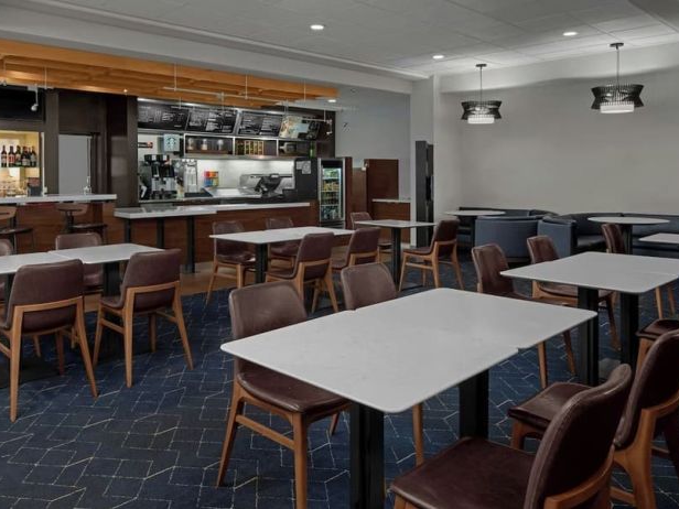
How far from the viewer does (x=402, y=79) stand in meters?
10.3

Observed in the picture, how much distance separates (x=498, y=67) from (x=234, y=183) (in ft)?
18.1

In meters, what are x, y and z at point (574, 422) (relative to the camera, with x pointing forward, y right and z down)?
(1.45, 0.55, 0.39)

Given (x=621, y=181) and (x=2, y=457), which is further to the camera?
(x=621, y=181)

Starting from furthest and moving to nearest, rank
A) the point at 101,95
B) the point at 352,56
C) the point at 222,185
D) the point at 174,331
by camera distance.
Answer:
the point at 222,185, the point at 101,95, the point at 352,56, the point at 174,331

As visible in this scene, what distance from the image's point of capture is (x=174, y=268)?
417cm

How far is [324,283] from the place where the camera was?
20.6 feet

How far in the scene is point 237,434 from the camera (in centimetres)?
321

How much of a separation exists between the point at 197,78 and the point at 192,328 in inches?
170

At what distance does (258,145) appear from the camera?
1245 cm

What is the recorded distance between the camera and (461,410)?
93.2 inches

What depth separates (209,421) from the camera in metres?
3.39

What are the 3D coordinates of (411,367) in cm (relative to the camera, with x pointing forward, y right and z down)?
(186, 22, 34)

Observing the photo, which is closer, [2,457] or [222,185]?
[2,457]

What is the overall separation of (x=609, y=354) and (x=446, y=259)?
12.3ft

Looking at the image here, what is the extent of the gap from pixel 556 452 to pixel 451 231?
579cm

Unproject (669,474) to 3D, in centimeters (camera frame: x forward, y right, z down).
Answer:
(285, 150, 100)

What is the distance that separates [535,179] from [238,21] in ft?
19.5

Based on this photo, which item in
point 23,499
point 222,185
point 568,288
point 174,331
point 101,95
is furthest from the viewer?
point 222,185

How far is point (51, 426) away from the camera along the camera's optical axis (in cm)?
327

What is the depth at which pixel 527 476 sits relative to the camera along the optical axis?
185 centimetres

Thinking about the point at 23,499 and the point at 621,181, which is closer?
the point at 23,499

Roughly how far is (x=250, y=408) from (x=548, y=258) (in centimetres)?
265
